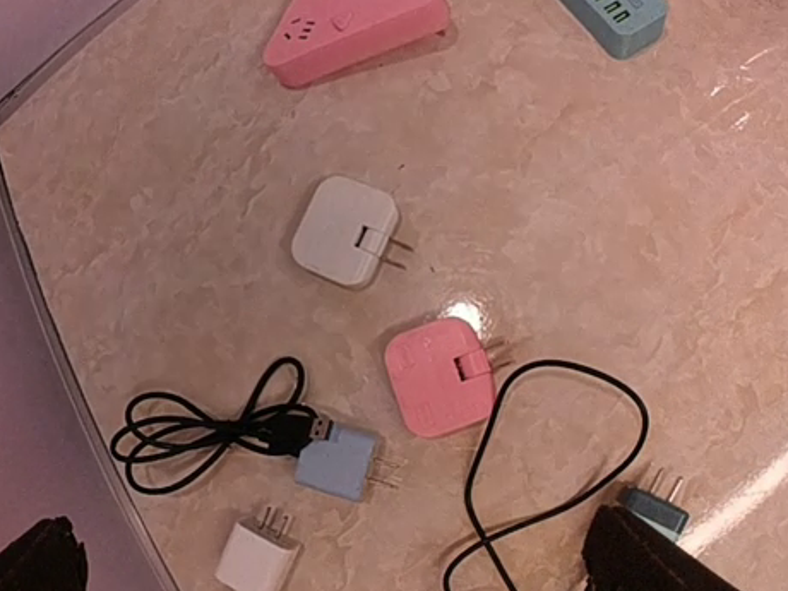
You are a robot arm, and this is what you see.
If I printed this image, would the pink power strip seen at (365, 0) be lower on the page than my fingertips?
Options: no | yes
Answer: no
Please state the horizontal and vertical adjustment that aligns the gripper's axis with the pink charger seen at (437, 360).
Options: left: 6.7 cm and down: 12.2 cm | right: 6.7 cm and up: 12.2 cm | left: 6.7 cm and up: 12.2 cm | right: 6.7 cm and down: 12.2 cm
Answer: right: 6.7 cm and down: 12.2 cm
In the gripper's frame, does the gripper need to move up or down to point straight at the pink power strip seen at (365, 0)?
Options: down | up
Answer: up
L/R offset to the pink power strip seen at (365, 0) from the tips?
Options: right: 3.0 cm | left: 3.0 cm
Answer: right: 3.0 cm
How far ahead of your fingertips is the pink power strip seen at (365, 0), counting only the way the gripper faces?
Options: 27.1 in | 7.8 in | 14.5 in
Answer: 14.5 in
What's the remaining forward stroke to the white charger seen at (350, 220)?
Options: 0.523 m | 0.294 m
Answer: 0.294 m
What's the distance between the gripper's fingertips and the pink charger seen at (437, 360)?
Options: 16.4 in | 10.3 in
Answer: 10.3 in
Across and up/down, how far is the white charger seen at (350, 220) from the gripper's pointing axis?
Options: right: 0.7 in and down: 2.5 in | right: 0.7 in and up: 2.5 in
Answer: right: 0.7 in and down: 2.5 in
